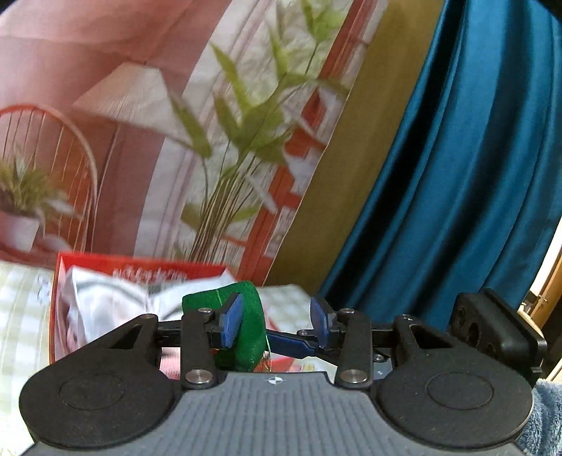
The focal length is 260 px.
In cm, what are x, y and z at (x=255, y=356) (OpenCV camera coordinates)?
(-1.2, 6.8, 14.0)

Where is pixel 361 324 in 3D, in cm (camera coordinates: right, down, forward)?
(3.2, 3.3, 9.1)

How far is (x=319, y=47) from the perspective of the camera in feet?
1.74

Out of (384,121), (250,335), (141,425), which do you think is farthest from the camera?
(384,121)

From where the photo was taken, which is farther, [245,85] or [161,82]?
[245,85]

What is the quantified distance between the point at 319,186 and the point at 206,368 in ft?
2.31

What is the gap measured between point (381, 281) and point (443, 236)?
0.737 feet

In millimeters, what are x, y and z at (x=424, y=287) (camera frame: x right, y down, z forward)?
(377, 128, 581)

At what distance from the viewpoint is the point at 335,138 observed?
68.2 centimetres

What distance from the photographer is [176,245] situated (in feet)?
2.01

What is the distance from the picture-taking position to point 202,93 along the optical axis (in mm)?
484

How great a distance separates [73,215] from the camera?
0.46m

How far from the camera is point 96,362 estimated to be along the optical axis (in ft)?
0.18

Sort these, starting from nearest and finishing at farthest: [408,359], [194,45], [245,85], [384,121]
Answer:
[408,359] < [194,45] < [245,85] < [384,121]

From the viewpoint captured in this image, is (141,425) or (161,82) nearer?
(141,425)

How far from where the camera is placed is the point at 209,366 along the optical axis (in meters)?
0.06

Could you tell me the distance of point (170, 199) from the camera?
560 millimetres

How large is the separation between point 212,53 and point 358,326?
58.1 centimetres

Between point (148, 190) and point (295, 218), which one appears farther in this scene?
point (295, 218)

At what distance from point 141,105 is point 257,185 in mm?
335

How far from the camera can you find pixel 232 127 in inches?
21.57

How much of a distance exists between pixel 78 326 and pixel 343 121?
0.74 m

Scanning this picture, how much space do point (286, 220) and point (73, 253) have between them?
53.3cm
